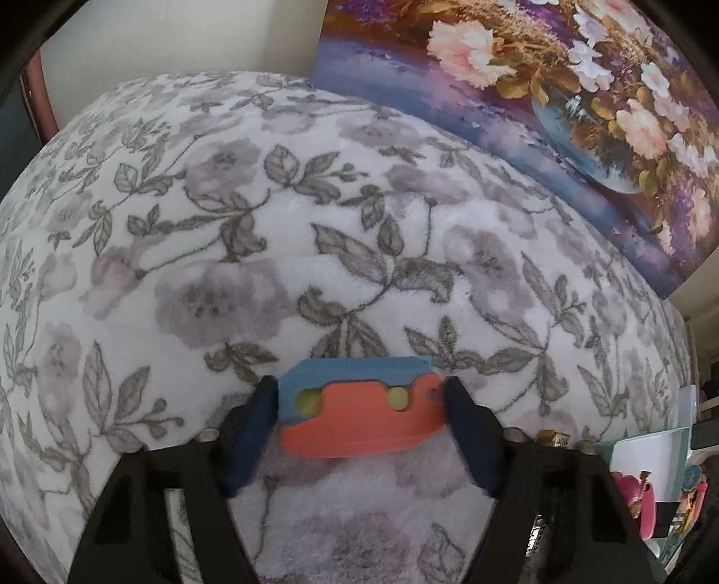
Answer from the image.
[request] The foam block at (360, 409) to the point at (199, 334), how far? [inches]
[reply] 3.4 inches
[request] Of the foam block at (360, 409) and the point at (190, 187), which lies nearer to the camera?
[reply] The foam block at (360, 409)
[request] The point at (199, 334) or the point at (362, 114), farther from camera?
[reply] The point at (362, 114)
